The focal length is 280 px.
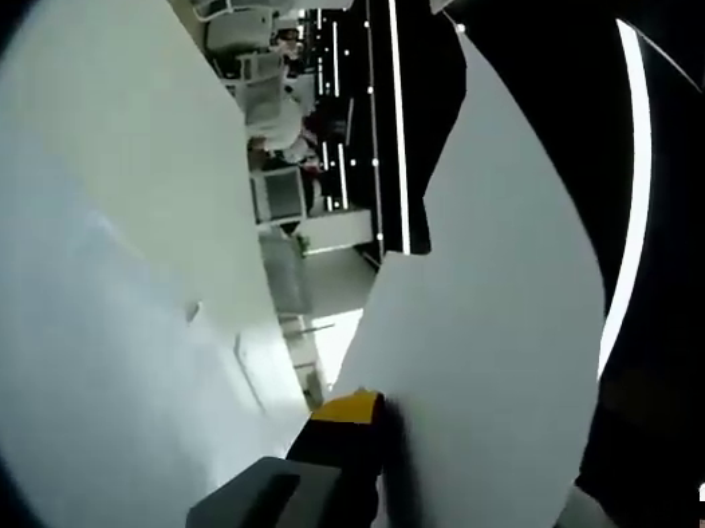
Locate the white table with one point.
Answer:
[97, 288]

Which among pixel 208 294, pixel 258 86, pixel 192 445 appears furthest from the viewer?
pixel 258 86

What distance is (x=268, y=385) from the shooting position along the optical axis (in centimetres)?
53.9

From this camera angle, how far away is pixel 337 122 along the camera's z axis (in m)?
2.66

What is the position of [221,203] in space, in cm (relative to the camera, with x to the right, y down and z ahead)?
(-23.5, -10.6, 45.8)

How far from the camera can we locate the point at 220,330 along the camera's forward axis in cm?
33.8

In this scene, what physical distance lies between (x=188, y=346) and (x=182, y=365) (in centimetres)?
2.6

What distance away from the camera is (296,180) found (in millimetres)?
2173

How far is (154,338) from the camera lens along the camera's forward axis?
16.7cm

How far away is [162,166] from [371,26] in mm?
5920

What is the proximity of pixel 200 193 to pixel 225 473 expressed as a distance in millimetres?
334

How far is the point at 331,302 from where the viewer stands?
528.5 cm

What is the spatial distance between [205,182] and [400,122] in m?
4.00

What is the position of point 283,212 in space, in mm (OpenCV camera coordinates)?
(-555, -405, 2183)

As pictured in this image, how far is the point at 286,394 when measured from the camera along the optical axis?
2.395 ft

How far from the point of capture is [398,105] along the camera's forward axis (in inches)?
143.12

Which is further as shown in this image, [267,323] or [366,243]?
[366,243]

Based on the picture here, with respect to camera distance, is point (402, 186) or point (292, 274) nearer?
point (292, 274)
